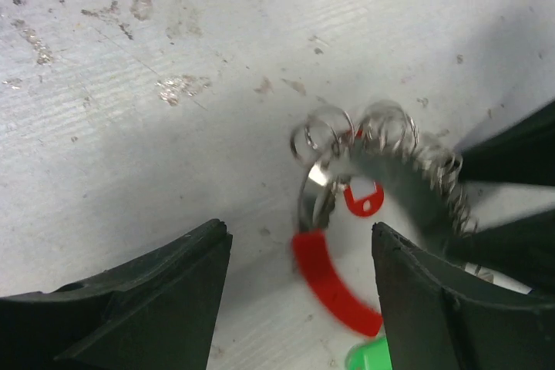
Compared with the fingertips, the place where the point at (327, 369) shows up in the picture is lower.
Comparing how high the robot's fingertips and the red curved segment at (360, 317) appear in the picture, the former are higher.
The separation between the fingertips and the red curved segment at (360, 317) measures 82 millimeters.
